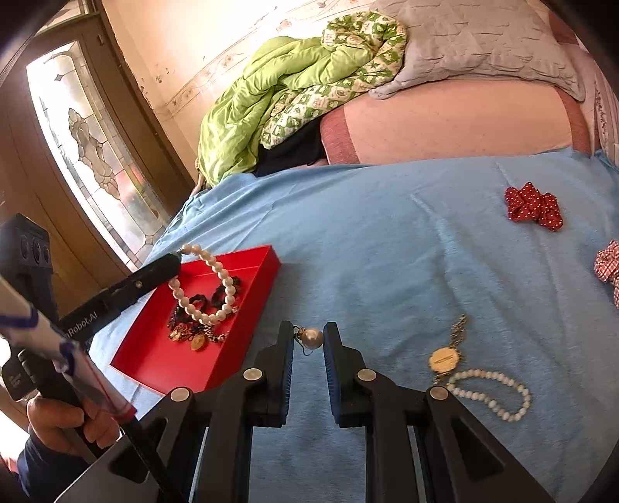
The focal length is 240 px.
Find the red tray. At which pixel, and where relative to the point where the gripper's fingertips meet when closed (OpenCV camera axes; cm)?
[248,306], offset (-6.7, 0.9, 13.7)

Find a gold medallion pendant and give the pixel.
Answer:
(445, 360)

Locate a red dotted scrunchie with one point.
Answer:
[534,207]

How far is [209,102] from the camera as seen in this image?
877 mm

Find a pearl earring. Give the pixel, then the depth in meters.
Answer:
[312, 337], 0.118 meters

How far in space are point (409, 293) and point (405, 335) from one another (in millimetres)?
50

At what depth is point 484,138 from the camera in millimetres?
372

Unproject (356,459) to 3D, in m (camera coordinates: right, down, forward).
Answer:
(0.037, 0.138, 0.125)

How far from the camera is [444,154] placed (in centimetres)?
44.5

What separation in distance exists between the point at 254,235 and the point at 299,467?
0.40 meters

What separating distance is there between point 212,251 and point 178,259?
1.044ft

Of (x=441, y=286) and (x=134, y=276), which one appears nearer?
(x=134, y=276)

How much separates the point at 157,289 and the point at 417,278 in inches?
16.66

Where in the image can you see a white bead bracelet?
[491, 395]

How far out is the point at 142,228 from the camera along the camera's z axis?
960 millimetres

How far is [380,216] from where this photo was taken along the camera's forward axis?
348mm

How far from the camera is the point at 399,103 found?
438mm

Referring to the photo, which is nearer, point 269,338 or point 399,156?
point 269,338

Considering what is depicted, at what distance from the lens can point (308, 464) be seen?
0.440 ft

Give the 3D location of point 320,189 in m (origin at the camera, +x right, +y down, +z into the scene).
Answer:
(0.035, -0.171, 0.508)

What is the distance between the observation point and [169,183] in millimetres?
1063
